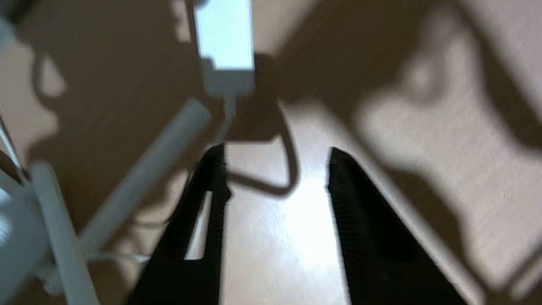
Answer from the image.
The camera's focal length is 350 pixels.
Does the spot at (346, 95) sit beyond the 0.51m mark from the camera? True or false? false
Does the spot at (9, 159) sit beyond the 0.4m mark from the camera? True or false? false
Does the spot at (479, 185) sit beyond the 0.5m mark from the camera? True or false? false
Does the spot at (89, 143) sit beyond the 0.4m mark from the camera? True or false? false
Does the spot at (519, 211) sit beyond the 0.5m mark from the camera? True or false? false
